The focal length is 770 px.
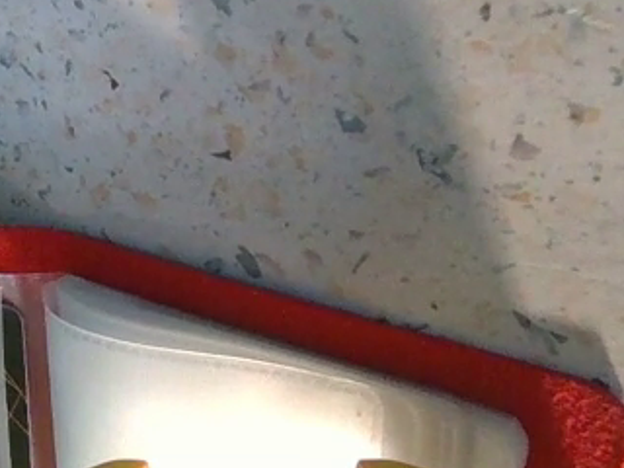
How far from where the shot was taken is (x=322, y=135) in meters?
0.100

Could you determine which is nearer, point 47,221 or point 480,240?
point 480,240

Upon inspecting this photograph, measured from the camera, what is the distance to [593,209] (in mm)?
89

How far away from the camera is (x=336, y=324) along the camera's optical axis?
106 mm

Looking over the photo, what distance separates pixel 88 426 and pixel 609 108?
0.287 ft

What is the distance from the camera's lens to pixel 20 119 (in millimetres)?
123

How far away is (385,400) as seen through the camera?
0.103 metres

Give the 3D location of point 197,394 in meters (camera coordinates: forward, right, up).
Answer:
(0.111, -0.017, -0.023)

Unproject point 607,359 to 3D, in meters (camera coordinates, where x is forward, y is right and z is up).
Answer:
(0.093, 0.034, -0.015)

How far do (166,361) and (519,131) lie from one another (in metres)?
0.058

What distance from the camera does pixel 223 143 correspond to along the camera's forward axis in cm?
10.7

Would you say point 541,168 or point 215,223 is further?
point 215,223

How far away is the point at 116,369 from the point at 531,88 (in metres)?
0.070

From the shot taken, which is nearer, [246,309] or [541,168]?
[541,168]

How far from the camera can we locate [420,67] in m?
0.092

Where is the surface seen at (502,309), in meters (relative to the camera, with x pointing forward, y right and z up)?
(0.097, 0.023, -0.009)

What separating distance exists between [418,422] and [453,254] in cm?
2.3

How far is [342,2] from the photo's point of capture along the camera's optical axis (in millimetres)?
94

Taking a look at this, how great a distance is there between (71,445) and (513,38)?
9.2 centimetres

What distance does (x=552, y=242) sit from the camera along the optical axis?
0.092 metres

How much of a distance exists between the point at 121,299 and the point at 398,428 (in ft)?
0.151
